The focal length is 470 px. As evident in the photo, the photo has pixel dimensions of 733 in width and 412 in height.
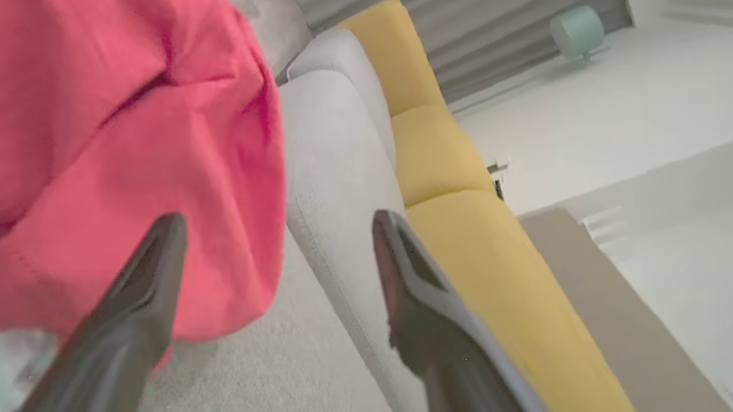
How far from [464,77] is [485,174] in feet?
6.35

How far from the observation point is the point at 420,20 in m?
3.47

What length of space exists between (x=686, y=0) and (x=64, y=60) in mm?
4044

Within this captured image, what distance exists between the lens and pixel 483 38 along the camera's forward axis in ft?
11.61

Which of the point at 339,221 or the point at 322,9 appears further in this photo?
the point at 322,9

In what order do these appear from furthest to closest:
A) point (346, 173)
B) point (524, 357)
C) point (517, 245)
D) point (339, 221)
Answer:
point (517, 245)
point (524, 357)
point (346, 173)
point (339, 221)

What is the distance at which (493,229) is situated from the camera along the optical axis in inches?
59.24

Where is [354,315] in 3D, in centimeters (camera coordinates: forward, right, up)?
(68.1, -1.8, -15.6)

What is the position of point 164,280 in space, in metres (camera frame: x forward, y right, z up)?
(0.083, -0.037, -0.014)

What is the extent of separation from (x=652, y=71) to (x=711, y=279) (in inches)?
55.82

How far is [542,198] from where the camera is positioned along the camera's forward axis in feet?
6.85

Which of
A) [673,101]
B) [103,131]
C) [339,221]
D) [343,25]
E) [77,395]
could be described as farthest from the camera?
[343,25]

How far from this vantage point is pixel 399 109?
9.251ft

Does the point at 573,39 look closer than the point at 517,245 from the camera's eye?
No

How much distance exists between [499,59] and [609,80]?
0.90m

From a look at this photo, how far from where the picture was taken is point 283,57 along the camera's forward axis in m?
2.28

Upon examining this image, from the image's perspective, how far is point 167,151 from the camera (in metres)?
0.12

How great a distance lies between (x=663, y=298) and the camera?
5.854ft

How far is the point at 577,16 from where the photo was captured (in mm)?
3004

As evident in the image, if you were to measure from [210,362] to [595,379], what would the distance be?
3.011 ft

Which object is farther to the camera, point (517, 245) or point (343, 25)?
point (343, 25)

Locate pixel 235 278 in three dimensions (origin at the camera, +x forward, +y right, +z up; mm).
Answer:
(170, -48, -27)

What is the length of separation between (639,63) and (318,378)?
313.9 cm
